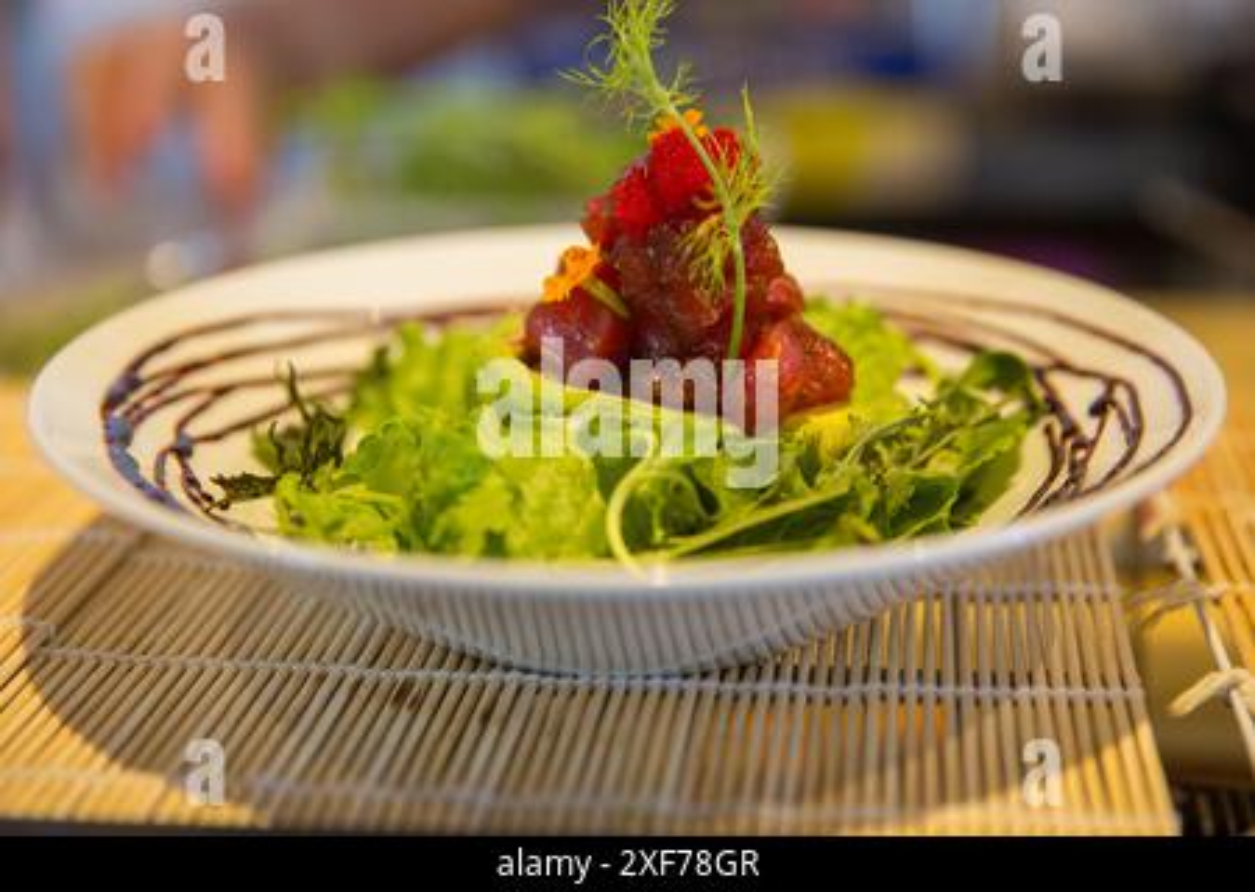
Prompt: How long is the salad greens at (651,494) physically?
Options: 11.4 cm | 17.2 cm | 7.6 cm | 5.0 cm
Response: 17.2 cm

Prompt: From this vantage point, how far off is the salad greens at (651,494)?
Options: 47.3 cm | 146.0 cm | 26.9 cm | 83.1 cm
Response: 47.3 cm

